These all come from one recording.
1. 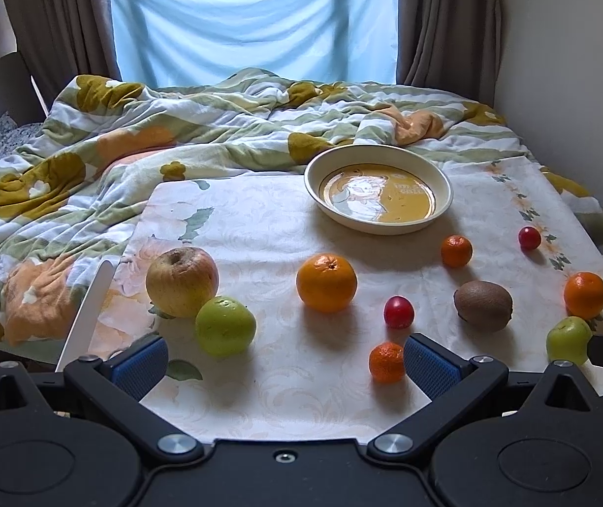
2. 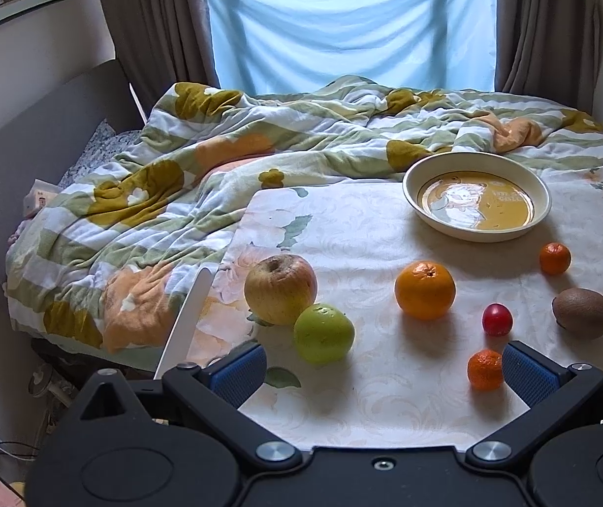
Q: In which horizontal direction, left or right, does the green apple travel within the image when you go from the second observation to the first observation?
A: Left
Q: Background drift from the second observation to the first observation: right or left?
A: Left
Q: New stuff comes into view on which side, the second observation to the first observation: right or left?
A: Right
